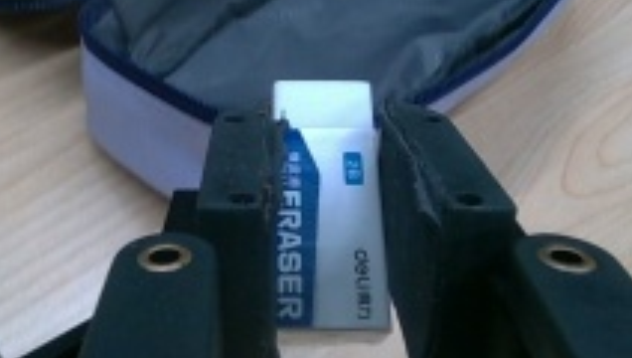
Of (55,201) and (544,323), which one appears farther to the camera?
(55,201)

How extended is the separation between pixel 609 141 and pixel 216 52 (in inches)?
5.98

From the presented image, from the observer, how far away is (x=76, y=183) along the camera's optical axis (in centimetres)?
21.4

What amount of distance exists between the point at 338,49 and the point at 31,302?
14.5 cm

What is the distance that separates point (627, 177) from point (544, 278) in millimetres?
192

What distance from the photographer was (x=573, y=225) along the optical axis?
0.223 metres

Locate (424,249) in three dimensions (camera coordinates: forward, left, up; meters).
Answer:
(0.079, -0.013, -0.008)

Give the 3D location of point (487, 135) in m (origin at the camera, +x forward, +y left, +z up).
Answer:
(0.245, -0.063, 0.016)

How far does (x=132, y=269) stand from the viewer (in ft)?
0.219

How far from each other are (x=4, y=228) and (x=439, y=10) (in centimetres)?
18.6

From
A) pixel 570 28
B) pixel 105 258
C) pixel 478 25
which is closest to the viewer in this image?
pixel 105 258

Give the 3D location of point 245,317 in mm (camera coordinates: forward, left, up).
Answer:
(76, 8, -16)

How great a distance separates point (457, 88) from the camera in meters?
0.193

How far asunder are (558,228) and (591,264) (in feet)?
0.524

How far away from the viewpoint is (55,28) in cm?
25.9

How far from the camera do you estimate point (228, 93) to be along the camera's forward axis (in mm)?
239

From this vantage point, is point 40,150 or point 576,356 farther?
point 40,150

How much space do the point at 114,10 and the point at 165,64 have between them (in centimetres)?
2.8

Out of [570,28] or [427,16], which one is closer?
[427,16]

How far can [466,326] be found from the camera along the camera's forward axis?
0.079 m

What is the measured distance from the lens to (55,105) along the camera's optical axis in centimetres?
23.3

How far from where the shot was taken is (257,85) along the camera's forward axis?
9.53 inches

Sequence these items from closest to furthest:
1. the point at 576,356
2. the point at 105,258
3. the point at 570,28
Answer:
the point at 576,356
the point at 105,258
the point at 570,28
